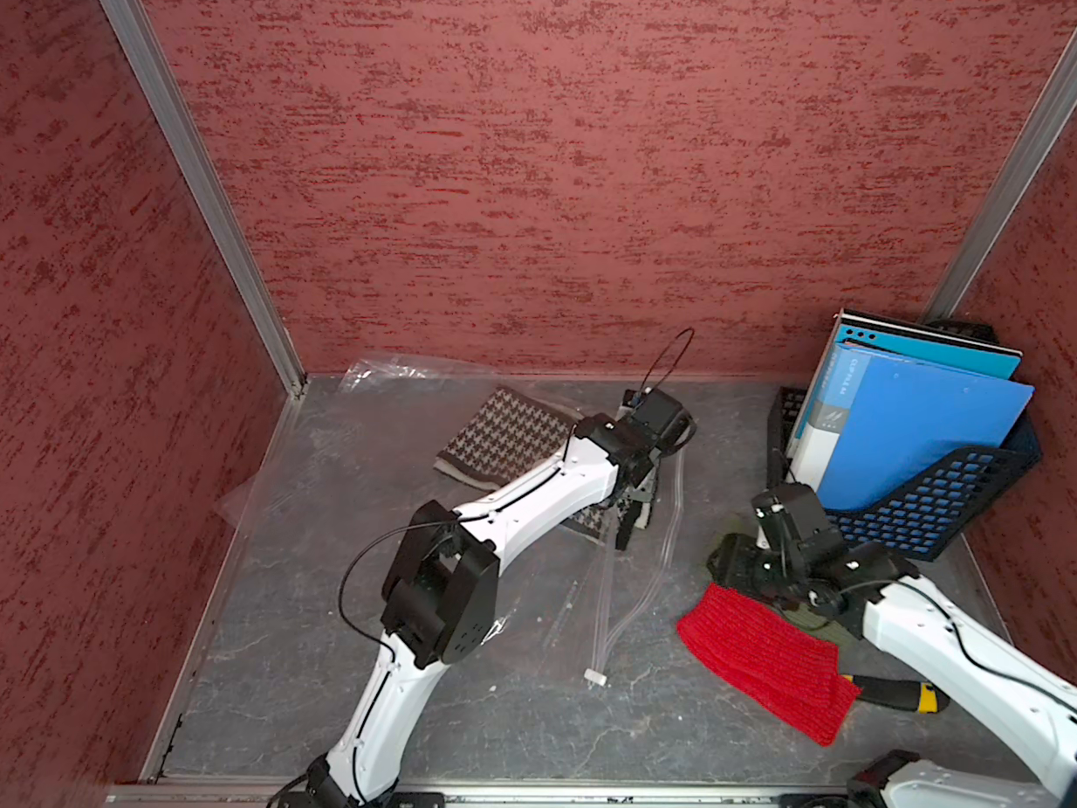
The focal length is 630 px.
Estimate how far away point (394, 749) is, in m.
0.639
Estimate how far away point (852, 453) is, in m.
0.911
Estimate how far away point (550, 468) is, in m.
0.632
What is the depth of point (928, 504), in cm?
88.8
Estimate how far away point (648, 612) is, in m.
0.928
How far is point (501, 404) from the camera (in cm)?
115.4
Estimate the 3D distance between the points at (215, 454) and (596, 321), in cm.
67.7
